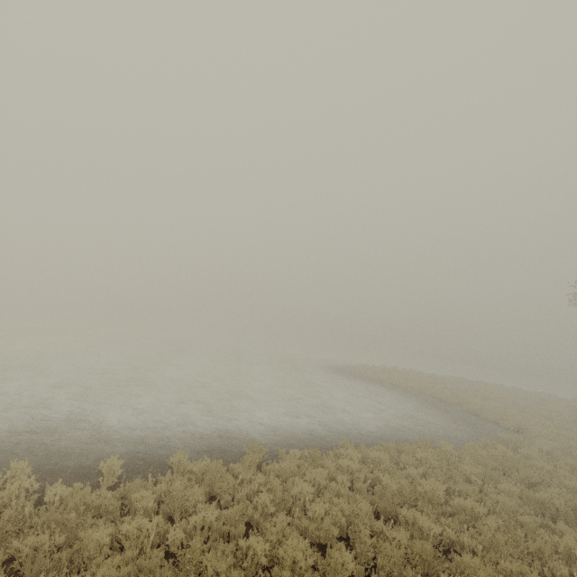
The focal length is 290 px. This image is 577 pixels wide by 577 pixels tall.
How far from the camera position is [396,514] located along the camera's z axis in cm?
707

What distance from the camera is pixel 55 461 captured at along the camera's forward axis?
721 cm

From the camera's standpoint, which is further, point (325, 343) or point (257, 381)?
point (325, 343)

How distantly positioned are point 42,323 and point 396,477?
110 ft

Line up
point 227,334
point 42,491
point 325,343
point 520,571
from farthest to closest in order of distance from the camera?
point 325,343, point 227,334, point 42,491, point 520,571

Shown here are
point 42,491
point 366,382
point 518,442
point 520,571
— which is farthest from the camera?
point 366,382

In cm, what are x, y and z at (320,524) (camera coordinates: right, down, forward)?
(68, 497, 609)

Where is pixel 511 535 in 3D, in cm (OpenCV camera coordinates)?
(525, 580, 679)

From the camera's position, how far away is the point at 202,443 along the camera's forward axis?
30.9ft

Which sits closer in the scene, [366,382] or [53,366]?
[53,366]

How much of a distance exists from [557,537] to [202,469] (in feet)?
26.9

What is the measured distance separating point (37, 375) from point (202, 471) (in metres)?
11.5

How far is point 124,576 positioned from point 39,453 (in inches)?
200

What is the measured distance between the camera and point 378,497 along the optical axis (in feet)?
25.2

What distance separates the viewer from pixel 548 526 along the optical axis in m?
7.62

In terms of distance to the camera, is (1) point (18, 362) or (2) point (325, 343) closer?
(1) point (18, 362)

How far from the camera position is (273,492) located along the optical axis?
6652 millimetres

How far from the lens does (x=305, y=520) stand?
6.17 m

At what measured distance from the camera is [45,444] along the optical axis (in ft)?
25.9

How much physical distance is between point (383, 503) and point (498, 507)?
345cm
